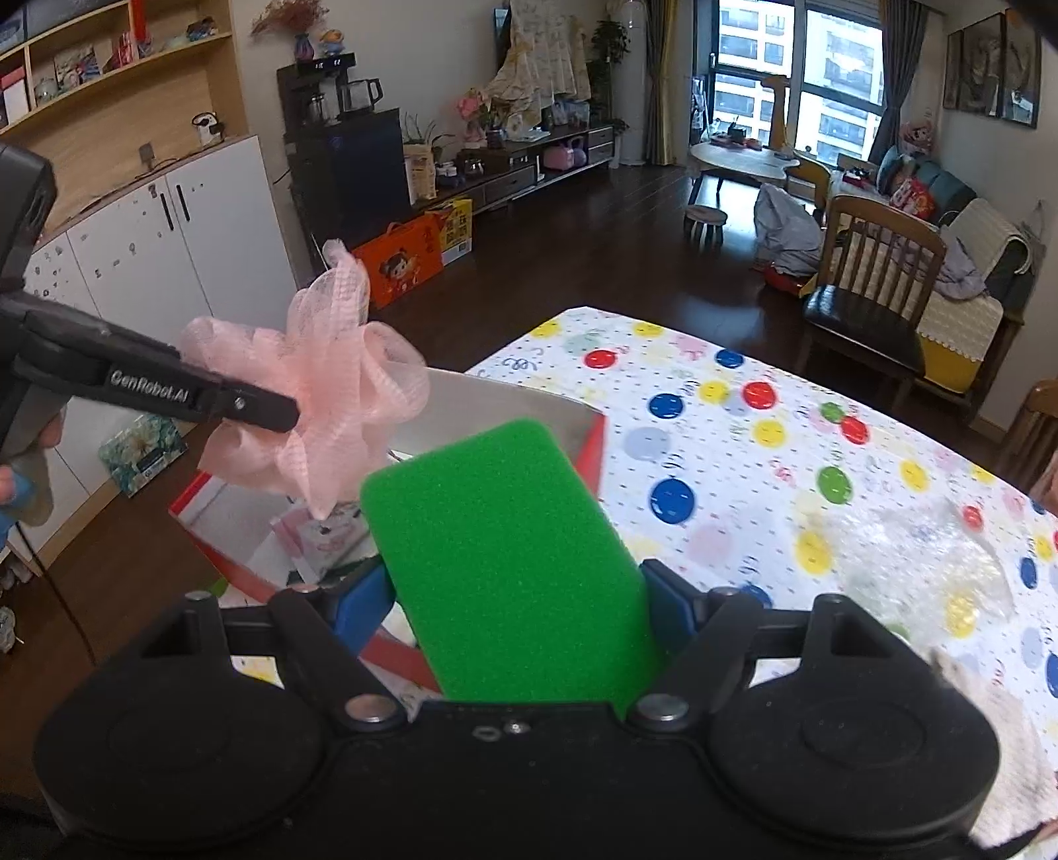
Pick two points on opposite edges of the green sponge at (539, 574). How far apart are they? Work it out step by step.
Real span ≈ 6.4 cm
Opposite edges: (413, 634), (619, 537)
Apparent span = √((619 - 413)² + (634 - 537)²) = 228 px
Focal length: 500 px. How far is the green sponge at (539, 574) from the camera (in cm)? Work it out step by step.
Distance = focal length × real span / apparent span = 500 × 6.4 / 228 = 14.0 cm
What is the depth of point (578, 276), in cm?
234.9
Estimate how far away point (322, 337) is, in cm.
22.6
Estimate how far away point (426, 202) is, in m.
2.293
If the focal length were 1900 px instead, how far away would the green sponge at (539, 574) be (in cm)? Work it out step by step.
Distance = focal length × real span / apparent span = 1900 × 6.4 / 228 = 53.3 cm
